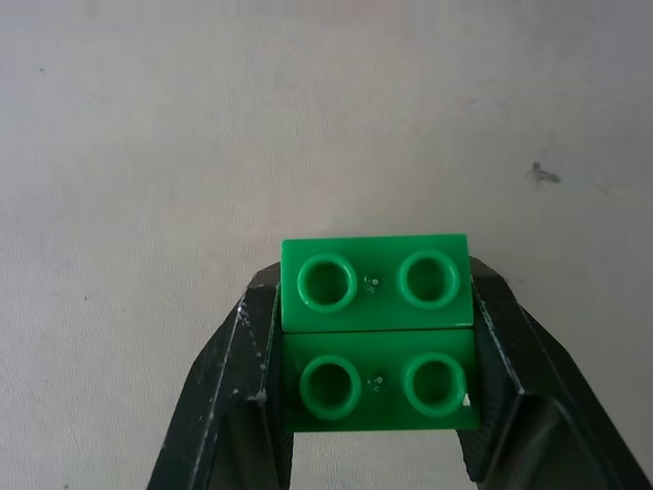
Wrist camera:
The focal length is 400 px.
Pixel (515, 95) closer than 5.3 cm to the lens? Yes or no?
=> no
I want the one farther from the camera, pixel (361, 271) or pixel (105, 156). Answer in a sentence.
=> Pixel (105, 156) is the more distant one.
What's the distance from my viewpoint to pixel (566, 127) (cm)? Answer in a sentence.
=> The depth is 11.0 cm.
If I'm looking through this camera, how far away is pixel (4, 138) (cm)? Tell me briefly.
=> 11.5 cm.
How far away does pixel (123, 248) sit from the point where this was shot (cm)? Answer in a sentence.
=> Pixel (123, 248) sits about 10.8 cm away.
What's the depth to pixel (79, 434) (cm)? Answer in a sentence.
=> I'd estimate 10.3 cm.
